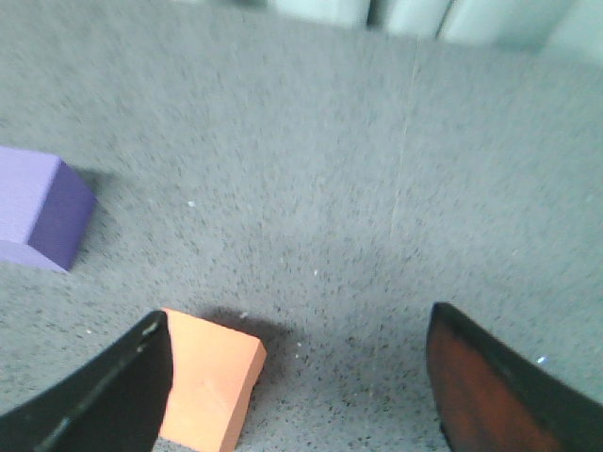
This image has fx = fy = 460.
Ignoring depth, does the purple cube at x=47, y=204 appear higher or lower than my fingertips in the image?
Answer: higher
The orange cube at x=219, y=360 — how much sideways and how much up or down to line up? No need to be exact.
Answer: left: 46 millimeters, down: 90 millimeters
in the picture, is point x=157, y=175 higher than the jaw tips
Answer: yes
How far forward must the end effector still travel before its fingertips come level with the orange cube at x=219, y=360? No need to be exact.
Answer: 109 millimeters
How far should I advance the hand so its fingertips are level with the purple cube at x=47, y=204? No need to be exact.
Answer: 172 millimeters
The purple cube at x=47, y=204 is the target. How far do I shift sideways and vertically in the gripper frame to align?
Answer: left: 158 millimeters, down: 24 millimeters
